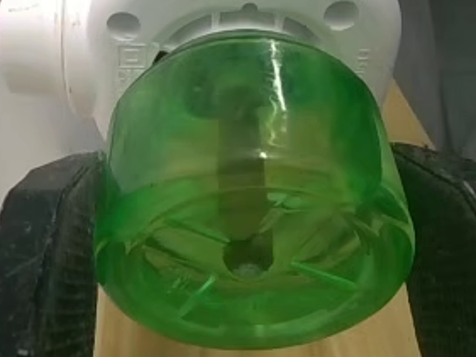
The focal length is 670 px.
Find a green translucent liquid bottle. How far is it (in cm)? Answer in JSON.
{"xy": [256, 230], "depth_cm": 8.4}
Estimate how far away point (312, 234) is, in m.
0.084
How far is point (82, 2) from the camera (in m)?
0.117
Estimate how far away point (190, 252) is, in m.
0.087
